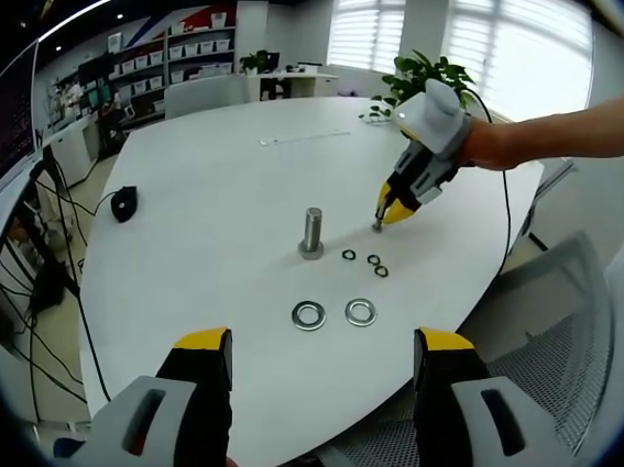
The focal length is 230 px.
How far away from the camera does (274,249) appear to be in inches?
12.22

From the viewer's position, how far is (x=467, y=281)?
11.18 inches

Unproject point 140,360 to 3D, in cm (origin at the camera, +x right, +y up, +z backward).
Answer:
(-18.7, -13.9, -17.3)

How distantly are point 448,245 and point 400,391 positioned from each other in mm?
248

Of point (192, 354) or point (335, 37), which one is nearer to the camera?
point (192, 354)

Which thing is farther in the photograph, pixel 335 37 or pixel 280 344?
pixel 335 37

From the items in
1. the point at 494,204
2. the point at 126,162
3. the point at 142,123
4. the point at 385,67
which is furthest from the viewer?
the point at 142,123

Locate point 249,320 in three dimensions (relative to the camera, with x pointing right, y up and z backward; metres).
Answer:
(-0.068, -0.094, -0.233)

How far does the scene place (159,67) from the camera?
2469 mm

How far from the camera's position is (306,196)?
1.339ft

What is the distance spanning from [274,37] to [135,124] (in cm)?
291.2

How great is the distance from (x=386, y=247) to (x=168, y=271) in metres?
0.307

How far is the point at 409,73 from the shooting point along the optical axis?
75.7 centimetres

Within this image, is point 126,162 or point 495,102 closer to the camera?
point 126,162

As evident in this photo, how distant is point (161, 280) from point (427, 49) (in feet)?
10.719

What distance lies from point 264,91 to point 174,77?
1798 mm

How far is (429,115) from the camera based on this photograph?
19.5cm

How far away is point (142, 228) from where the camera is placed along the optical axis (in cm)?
32.0

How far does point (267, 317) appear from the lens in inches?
9.38

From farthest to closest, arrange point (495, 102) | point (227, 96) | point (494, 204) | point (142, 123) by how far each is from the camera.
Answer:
point (142, 123)
point (495, 102)
point (227, 96)
point (494, 204)

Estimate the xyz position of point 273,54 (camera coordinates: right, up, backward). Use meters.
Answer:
(-0.552, 2.507, -2.529)

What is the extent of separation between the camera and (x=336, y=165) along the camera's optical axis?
508mm

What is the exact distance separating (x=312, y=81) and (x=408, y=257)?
285.4 centimetres
